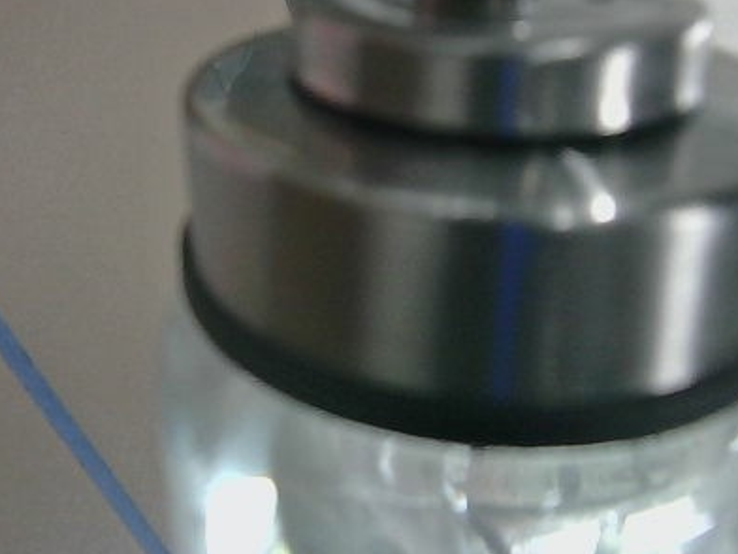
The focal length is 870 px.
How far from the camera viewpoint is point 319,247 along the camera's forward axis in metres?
0.29

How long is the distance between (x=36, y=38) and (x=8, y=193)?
72 millimetres

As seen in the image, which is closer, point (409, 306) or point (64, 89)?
point (409, 306)

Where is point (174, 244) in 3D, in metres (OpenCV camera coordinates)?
(-0.097, -0.017, 0.433)

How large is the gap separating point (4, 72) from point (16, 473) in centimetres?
15.0

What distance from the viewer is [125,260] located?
1.277ft

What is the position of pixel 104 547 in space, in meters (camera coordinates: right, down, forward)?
(-0.104, 0.105, 0.348)

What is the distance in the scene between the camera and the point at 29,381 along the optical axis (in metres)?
0.32

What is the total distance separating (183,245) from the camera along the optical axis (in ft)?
1.38

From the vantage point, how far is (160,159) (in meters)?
0.43

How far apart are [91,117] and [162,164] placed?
59 mm

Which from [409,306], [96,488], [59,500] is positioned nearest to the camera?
[409,306]

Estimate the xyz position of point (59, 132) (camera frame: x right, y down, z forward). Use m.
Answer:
(-0.129, -0.060, 0.356)

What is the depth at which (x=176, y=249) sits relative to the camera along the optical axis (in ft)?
1.42

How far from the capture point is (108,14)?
40.3 cm

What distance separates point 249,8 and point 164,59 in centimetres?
13.7

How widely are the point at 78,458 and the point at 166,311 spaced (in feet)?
0.31

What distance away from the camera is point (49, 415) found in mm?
328

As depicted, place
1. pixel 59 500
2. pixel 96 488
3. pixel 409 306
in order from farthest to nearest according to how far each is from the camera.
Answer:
1. pixel 96 488
2. pixel 59 500
3. pixel 409 306

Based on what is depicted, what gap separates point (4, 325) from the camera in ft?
1.02

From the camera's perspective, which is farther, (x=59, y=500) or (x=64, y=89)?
(x=64, y=89)

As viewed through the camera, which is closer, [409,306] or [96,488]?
[409,306]

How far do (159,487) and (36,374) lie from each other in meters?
0.09
